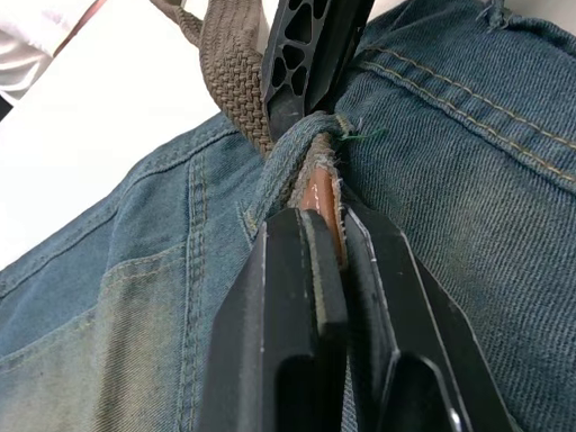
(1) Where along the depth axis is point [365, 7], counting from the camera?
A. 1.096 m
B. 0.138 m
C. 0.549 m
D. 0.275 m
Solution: B.
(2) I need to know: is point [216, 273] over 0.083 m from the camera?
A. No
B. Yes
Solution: B.
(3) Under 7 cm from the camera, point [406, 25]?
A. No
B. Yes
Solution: A.
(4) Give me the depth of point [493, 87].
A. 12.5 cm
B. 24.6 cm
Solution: A.
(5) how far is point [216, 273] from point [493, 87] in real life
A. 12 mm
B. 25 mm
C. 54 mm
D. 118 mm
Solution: D.
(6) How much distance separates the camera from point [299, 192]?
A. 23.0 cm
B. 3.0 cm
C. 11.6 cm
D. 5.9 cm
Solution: C.
